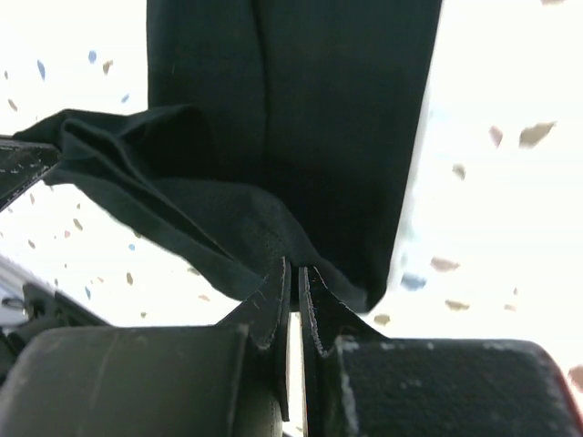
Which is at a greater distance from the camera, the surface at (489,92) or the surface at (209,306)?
the surface at (209,306)

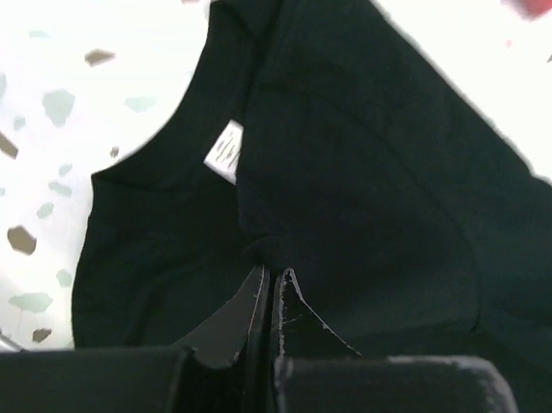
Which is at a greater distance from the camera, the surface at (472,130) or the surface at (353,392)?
the surface at (472,130)

